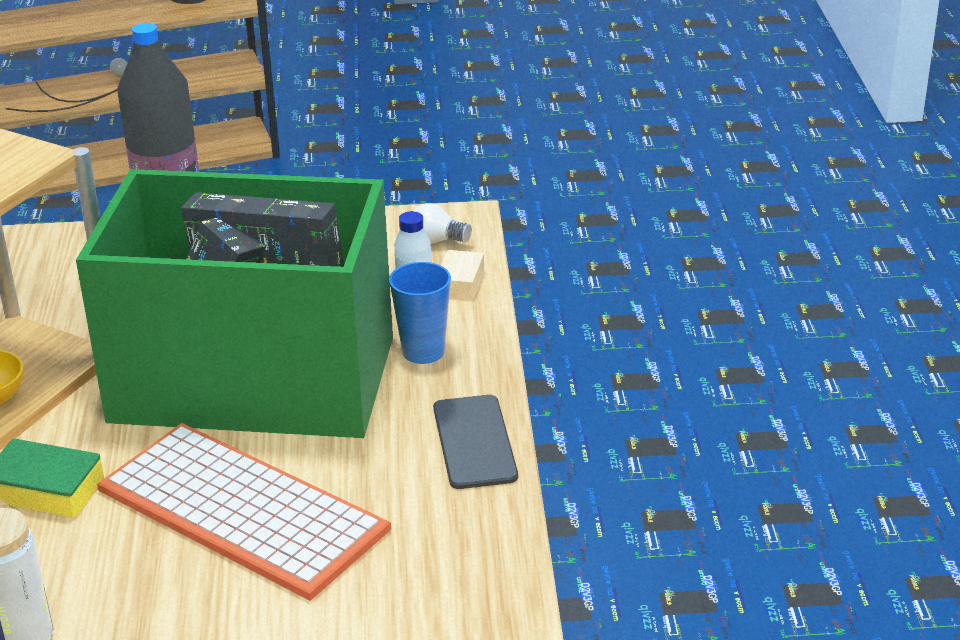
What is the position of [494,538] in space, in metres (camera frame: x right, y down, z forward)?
(0.015, 0.227, 1.747)

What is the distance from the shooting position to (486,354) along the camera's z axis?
2022 millimetres

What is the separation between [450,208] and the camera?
231.1 centimetres

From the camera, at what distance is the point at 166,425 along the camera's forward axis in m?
1.916

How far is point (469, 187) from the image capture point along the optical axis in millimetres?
3592

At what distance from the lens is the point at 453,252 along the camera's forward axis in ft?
7.091

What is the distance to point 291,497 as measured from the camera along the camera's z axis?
178.2 cm

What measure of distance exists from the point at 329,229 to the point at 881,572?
3.882 feet

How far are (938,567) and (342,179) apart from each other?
3.959ft

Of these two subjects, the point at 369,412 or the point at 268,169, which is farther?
the point at 268,169

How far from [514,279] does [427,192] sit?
1.284 feet

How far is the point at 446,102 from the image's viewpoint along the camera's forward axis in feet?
12.881

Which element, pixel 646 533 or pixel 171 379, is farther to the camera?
pixel 646 533

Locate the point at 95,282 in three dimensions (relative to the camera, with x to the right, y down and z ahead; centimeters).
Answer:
(-41.4, -4.0, 181.5)

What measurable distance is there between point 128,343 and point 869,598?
1247 mm

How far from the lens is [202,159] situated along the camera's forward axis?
145.07 inches

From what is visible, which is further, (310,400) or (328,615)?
(310,400)
